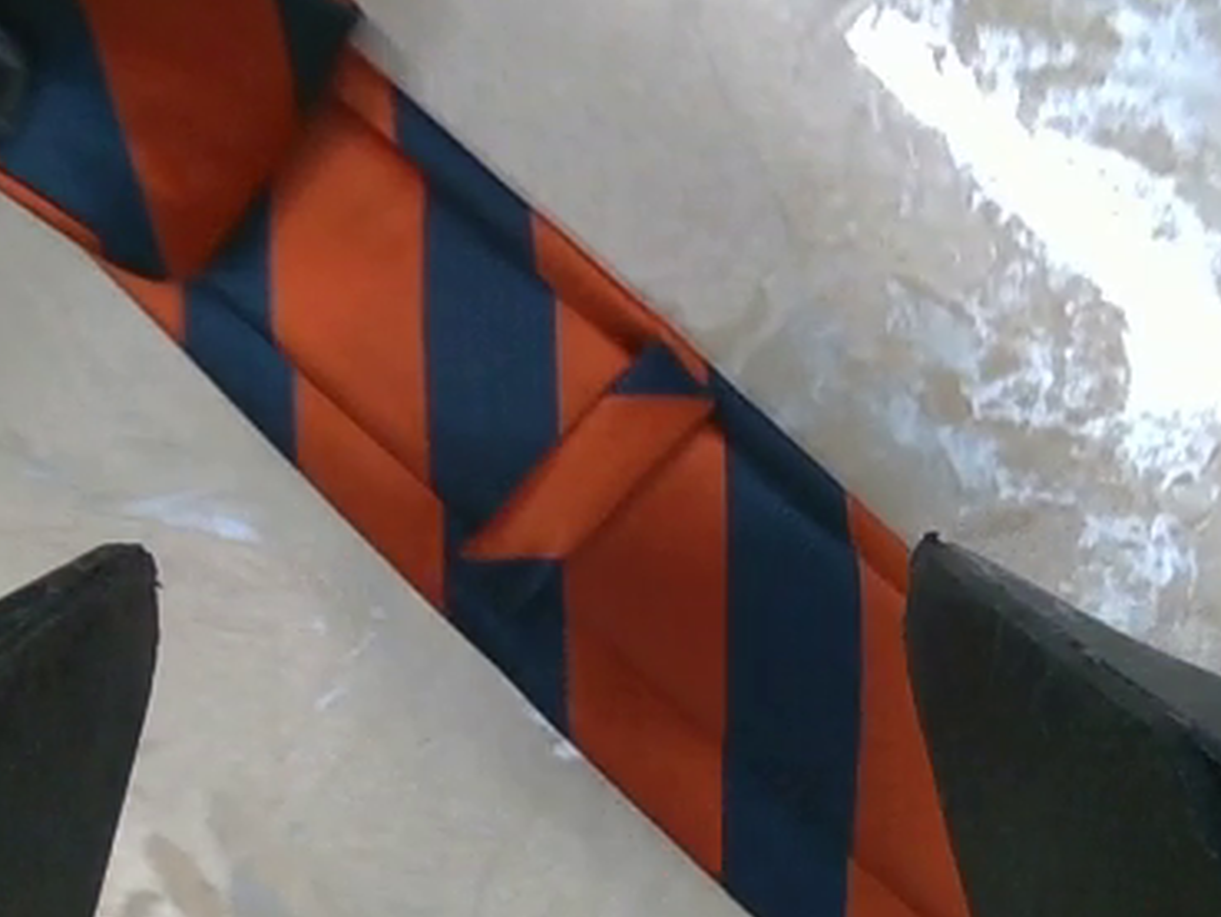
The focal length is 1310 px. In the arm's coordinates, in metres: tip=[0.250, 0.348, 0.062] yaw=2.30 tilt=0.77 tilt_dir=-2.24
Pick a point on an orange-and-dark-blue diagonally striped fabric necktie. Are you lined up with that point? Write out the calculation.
Orange-and-dark-blue diagonally striped fabric necktie: pixel (630, 541)
Where the gripper would land if lowered straight down: (573, 503)
Offset right in the picture ≈ 0.008 m
Offset up in the picture ≈ -0.006 m
Picture right, in the arm's axes = (cos(yaw), sin(yaw)) = (cos(2.30), sin(2.30)) = (-0.666, 0.746)
Picture up, in the arm's axes = (-sin(yaw), cos(yaw)) = (-0.746, -0.666)
Move = offset right × picture right + offset up × picture up = 0.008 × (-0.666, 0.746) + (-0.006) × (-0.746, -0.666) = (-0.001, 0.010) m
New position = tip + move = (0.250, 0.348) + (-0.001, 0.010) = (0.249, 0.358) m
Distance to move = √((-0.001)² + 0.010²) = 0.010 m
Lined up (within 0.02 m)? 0.010 < 0.02, so yes
